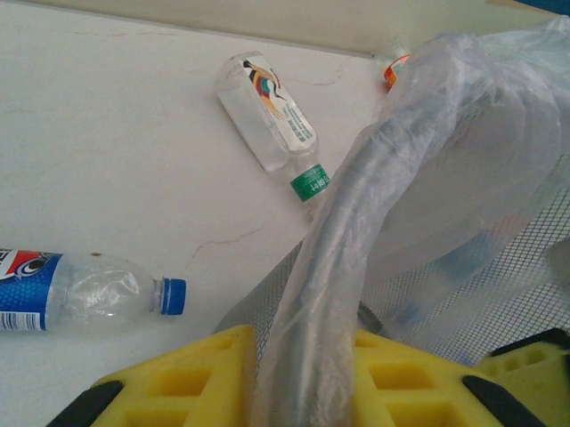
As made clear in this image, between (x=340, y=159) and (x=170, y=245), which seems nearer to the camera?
(x=170, y=245)

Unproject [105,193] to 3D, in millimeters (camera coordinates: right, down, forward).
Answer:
(-173, -19, 335)

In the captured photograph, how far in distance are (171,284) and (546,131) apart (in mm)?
266

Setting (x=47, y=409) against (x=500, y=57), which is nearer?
(x=500, y=57)

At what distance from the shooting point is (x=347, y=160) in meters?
0.097

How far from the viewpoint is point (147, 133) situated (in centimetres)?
37.5

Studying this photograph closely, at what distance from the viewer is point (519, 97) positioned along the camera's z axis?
135mm

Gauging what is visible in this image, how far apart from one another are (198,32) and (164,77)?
94 mm

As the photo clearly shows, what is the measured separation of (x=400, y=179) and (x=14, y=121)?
0.379m

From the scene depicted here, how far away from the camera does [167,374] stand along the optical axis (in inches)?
2.72

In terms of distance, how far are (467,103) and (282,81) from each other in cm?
38.6

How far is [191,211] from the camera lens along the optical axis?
36.1 cm

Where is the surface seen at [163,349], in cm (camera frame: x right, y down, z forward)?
(-10.6, 11.9, 30.4)

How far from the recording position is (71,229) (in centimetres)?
31.2

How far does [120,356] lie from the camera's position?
29.0 cm

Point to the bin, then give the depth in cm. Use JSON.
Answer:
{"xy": [343, 221], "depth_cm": 8.4}

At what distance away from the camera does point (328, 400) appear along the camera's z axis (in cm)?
6.2
